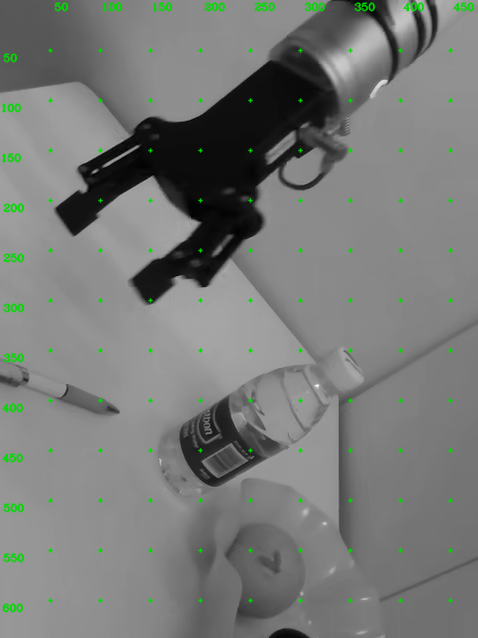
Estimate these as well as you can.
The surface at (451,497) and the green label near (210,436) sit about 31.2cm from each other.
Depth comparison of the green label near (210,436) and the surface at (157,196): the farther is the surface at (157,196).
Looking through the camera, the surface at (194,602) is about 44.2cm away.
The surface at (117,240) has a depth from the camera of 65.3cm.
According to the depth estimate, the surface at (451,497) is 63.6cm from the camera.
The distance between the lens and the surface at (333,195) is 86.1cm.
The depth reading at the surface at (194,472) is 47.7cm.
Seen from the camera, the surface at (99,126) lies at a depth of 78.8cm.
